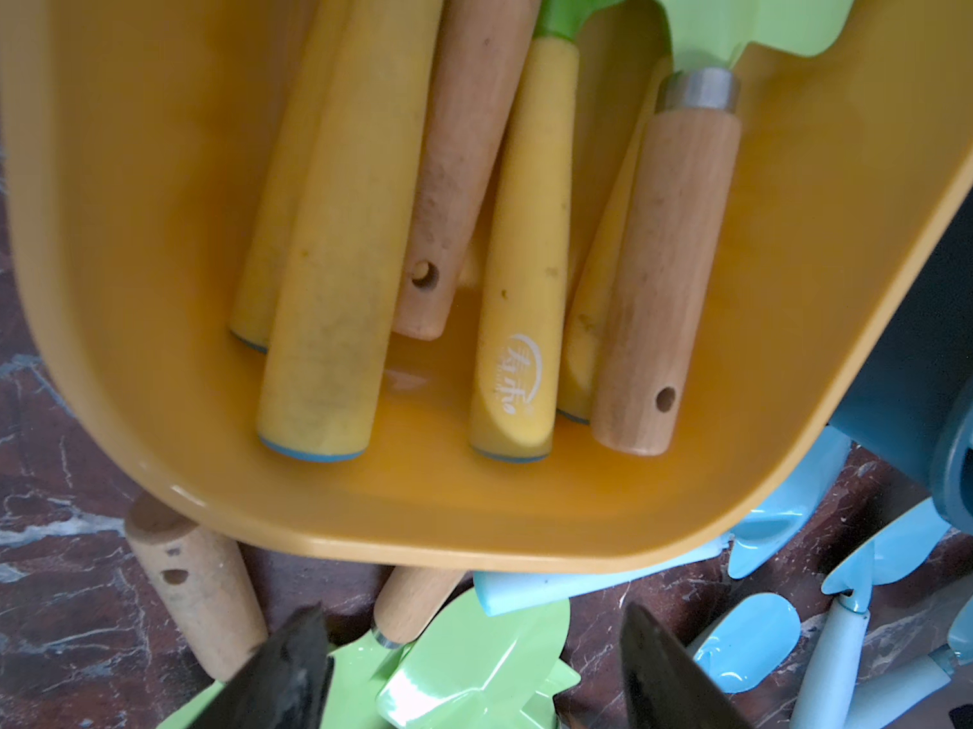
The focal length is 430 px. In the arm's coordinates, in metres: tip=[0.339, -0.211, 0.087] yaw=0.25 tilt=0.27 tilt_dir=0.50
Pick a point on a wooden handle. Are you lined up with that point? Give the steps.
Wooden handle: at (191, 560)
Spot straight below the gripper: (419, 445)
Offset right in the image ~ -0.068 m
Offset up in the image ~ -0.005 m
Image right, in the arm's axes = (cos(yaw), sin(yaw)) = (cos(0.25), sin(0.25)) = (0.969, 0.247)
Image up, in the arm's axes = (-sin(yaw), cos(yaw)) = (-0.247, 0.969)
Move = offset right * image right + offset up * image up = -0.068 * (0.969, 0.247) + (-0.005) * (-0.247, 0.969) = (-0.065, -0.022) m
Target = tip + move = (0.339, -0.211) + (-0.065, -0.022) = (0.274, -0.233) m
Distance to move = sqrt((-0.065)**2 + (-0.022)**2) = 0.069 m
Lined up (within 0.02 m)? 0.069 >= 0.02, so no
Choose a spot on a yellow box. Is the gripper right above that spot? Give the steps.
Yellow box: at (140, 87)
Spot straight below the gripper: (419, 445)
Offset right in the image ~ -0.047 m
Offset up in the image ~ 0.098 m
Image right, in the arm's axes = (cos(yaw), sin(yaw)) = (cos(0.25), sin(0.25)) = (0.969, 0.247)
Image up, in the arm's axes = (-sin(yaw), cos(yaw)) = (-0.247, 0.969)
Move = offset right * image right + offset up * image up = -0.047 * (0.969, 0.247) + 0.098 * (-0.247, 0.969) = (-0.070, 0.083) m
Target = tip + move = (0.339, -0.211) + (-0.070, 0.083) = (0.269, -0.128) m
Distance to move = sqrt((-0.070)**2 + 0.083**2) = 0.109 m
Lined up (within 0.02 m)? 0.109 >= 0.02, so no
